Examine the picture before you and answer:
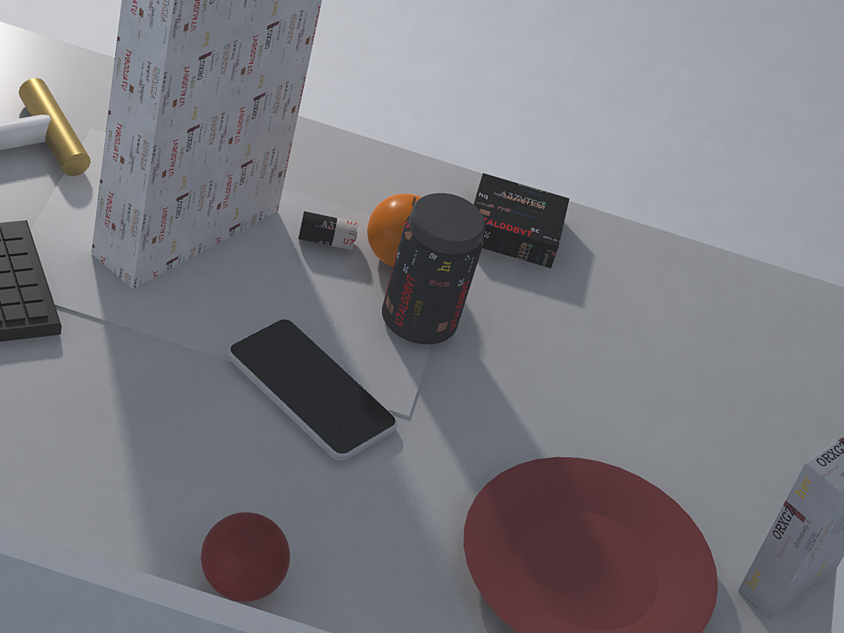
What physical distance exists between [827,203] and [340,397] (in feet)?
5.168

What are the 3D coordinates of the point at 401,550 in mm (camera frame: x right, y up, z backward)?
(-16, -185, -1522)

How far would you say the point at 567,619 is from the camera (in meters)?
1.502

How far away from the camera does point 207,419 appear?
1.576 metres

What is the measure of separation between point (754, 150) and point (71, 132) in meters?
1.562

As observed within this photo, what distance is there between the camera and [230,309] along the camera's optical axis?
1.668 meters

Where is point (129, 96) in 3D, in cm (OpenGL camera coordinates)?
(-23.4, 17.6, -154.0)

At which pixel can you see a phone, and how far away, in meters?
[312, 389], 1.610 meters

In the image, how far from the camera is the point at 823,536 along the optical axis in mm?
1493

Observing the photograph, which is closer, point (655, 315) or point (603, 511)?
point (603, 511)

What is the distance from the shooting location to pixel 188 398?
1.588m

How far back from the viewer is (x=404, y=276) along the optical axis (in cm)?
163.9

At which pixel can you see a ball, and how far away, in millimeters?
[245,556], 1411 millimeters

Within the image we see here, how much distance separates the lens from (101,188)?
1.625m

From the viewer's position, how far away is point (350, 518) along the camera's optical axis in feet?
5.034

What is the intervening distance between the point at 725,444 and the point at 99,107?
0.664 m

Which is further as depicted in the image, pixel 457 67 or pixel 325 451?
pixel 457 67

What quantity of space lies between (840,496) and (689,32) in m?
1.917

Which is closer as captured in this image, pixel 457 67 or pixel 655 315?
pixel 655 315
